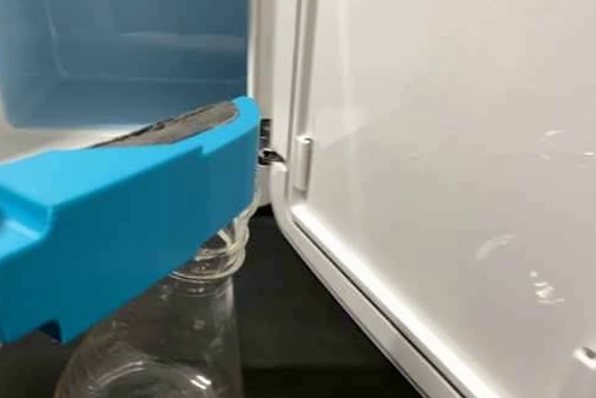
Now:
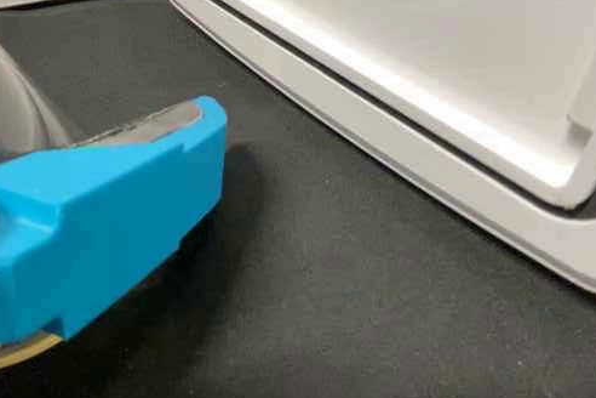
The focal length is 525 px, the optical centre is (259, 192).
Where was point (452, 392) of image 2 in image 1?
out of view
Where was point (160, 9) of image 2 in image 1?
[273, 230]
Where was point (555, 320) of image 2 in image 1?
out of view
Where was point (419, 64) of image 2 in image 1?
[458, 344]
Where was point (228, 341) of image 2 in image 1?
out of view
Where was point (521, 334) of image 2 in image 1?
out of view
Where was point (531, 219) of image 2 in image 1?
out of view
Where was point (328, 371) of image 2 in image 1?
out of view
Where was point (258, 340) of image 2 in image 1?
out of view
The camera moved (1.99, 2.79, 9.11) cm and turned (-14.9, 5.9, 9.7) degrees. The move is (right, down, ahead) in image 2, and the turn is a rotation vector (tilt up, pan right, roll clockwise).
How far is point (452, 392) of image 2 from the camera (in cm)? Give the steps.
In image 1: out of view, so can't triangulate
Estimated depth ≈ 13.5 cm
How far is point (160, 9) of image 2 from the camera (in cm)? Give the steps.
In image 1: (273, 230)
Lens distortion: small
With the camera's turn undone = (273, 230) rotated by (14.9, -5.9, -9.7) degrees = (213, 94)
Parallax in y = 94 − 9 = 85 px
Pixels from centre = 94 − 192 = -98 px
Depth = (focal length × move down − pixels from centre × move ahead) / parallax = (525 × 2.79 − (-98) × 9.11) / 85 = (1464.75 − (-892.78)) / 85 = 2357.53 / 85 = 27.7 cm
